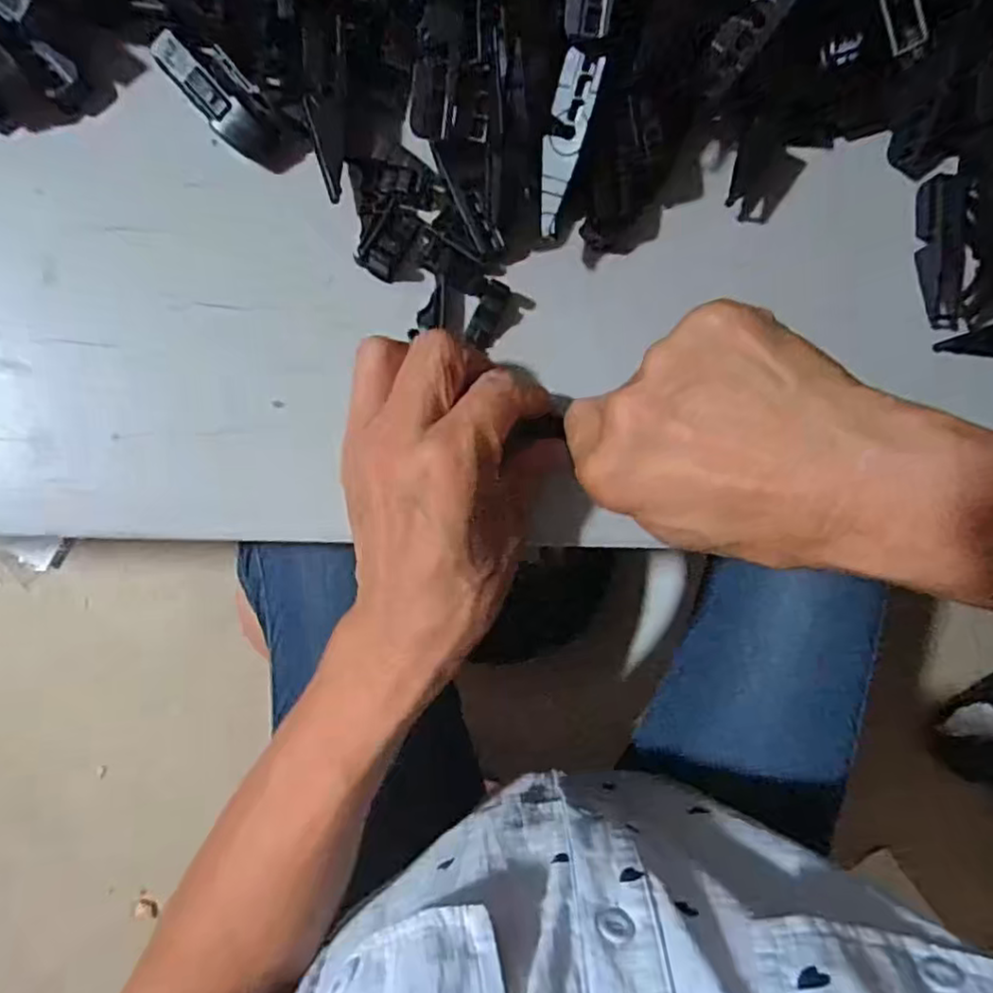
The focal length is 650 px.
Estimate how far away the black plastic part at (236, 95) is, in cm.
25.8
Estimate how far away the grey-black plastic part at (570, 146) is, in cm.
24.8
